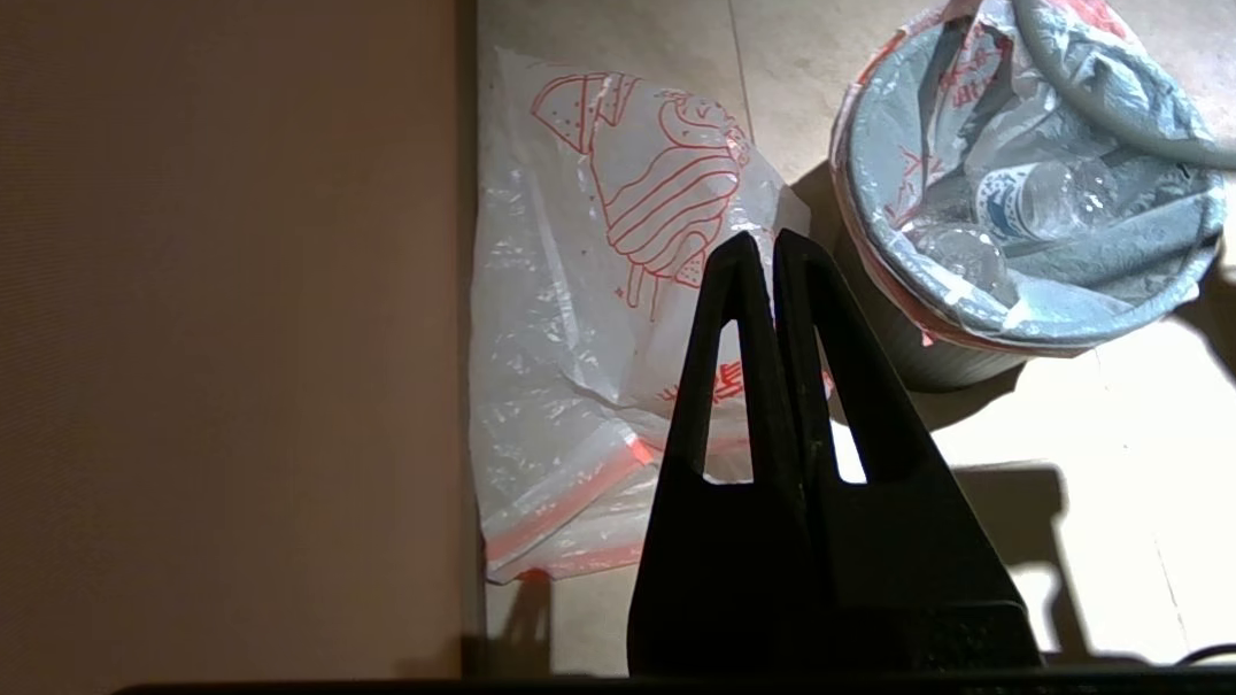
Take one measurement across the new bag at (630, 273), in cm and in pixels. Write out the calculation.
True size ≈ 41.9 cm
Endpoints: (619, 566), (639, 77)
Apparent size = √((639 − 619)² + (566 − 77)²) = 489 px
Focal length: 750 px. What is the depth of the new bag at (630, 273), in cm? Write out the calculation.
Depth = focal length × true size ÷ apparent size = 750 × 41.9 ÷ 489 = 64.3 cm
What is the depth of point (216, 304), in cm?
26.5
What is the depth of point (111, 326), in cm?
21.1
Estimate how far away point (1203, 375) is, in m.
0.744
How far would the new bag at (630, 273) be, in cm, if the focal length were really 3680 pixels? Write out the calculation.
Depth = focal length × true size ÷ apparent size = 3680 × 41.9 ÷ 489 = 315.3 cm
